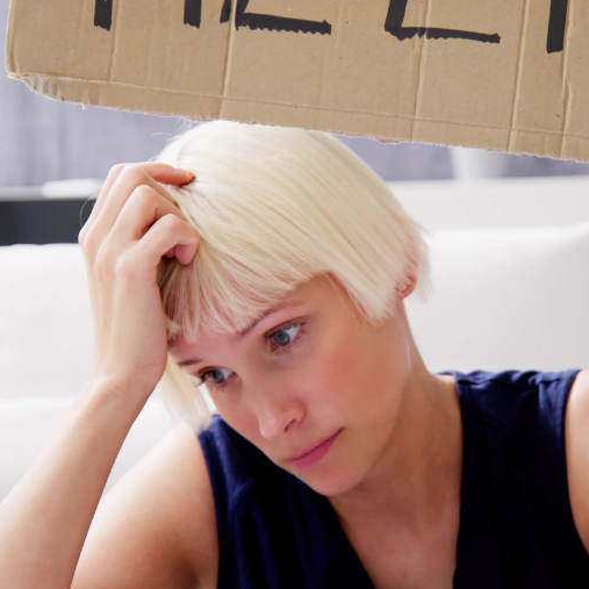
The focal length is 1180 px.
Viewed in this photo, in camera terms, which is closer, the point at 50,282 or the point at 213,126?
the point at 213,126

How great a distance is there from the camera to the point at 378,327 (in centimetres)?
100

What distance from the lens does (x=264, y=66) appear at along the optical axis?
62cm

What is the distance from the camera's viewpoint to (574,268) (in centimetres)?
191

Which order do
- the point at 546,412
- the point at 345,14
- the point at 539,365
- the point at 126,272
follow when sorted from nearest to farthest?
1. the point at 345,14
2. the point at 126,272
3. the point at 546,412
4. the point at 539,365

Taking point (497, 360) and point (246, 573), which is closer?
point (246, 573)

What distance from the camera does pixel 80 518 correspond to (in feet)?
3.10

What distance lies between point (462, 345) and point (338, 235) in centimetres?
97

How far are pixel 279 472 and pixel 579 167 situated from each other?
2318mm

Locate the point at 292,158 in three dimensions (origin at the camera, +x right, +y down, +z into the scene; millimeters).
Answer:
(-1, -113, 984)

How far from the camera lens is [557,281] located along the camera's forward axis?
6.23 feet

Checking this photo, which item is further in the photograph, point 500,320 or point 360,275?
point 500,320

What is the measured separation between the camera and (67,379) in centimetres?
199

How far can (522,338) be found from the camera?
188 centimetres

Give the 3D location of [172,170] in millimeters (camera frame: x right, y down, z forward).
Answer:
(-100, -103, 986)

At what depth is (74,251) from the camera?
6.74 ft

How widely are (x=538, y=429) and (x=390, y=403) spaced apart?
165 mm

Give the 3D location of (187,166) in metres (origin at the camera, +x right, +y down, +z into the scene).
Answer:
(-0.09, -0.11, 1.00)

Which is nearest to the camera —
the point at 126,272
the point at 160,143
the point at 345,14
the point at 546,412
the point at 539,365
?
the point at 345,14

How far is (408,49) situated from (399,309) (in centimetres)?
47

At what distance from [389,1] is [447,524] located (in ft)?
1.98

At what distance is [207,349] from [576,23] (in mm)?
442

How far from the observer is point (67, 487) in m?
0.95
